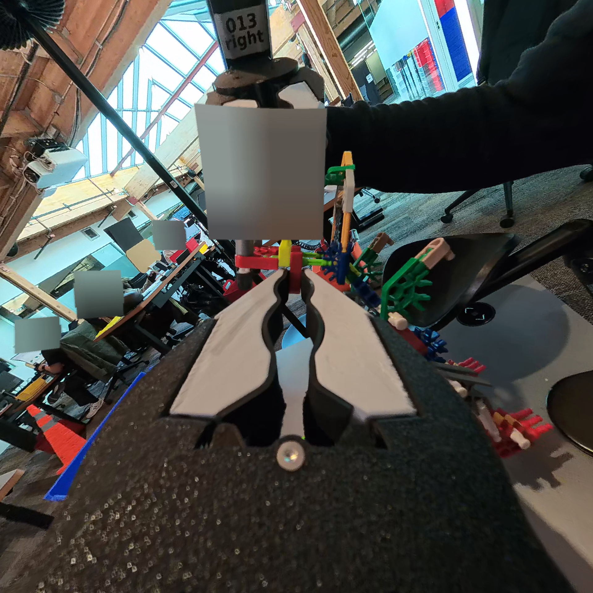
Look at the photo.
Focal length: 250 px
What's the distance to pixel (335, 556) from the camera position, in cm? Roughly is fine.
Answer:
It's about 4 cm away.
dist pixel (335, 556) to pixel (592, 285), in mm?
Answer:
My estimate is 286 mm.
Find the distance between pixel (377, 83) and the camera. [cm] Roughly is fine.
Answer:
The camera is 481 cm from pixel (377, 83).
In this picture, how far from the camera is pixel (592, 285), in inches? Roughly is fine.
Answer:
8 in from the camera.
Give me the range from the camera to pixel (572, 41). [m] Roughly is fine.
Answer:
About 0.21 m from the camera.
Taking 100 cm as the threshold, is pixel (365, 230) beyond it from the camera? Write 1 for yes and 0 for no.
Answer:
1
